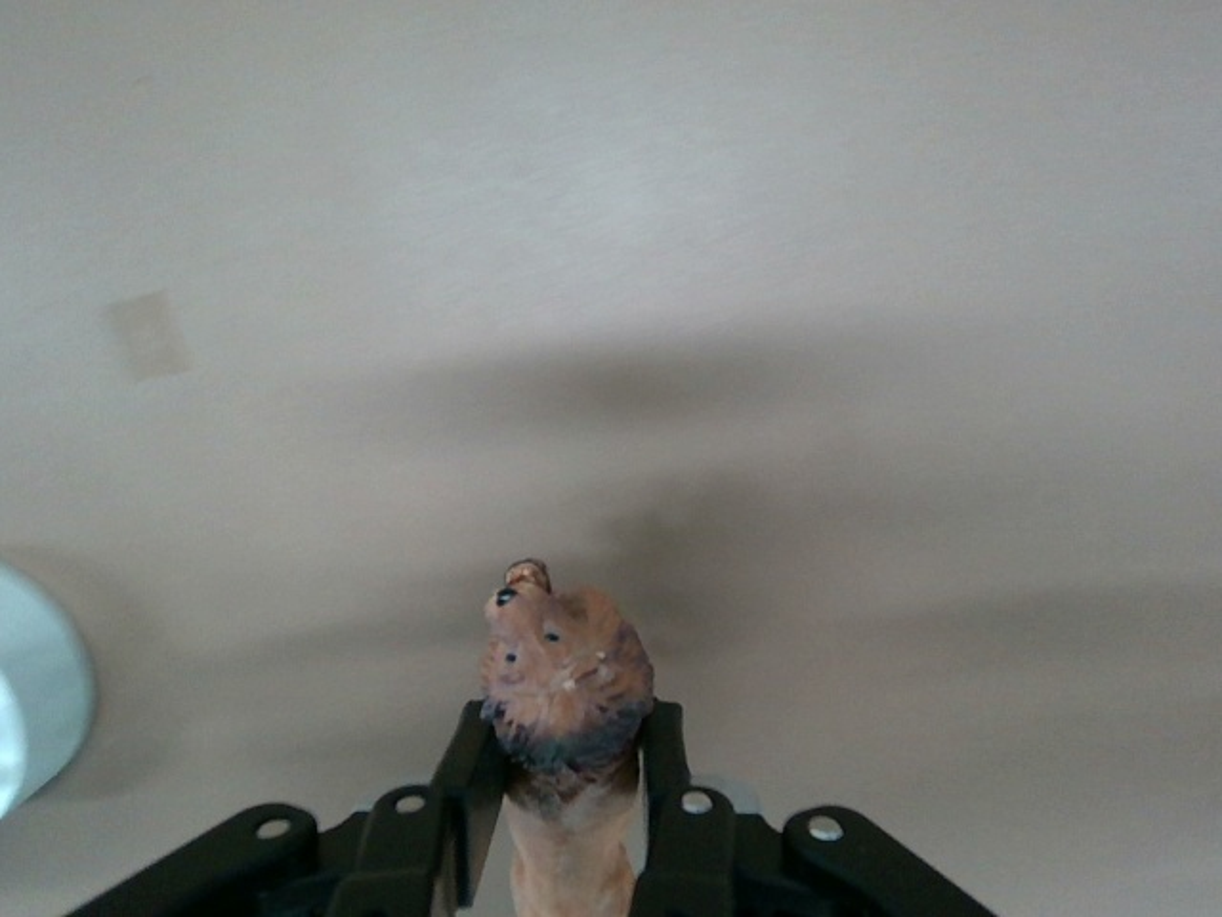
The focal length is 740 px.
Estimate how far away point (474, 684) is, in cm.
30.4
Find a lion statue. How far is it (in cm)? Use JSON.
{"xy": [564, 669], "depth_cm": 13.2}
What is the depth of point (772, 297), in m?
0.268
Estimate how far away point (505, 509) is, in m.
0.286
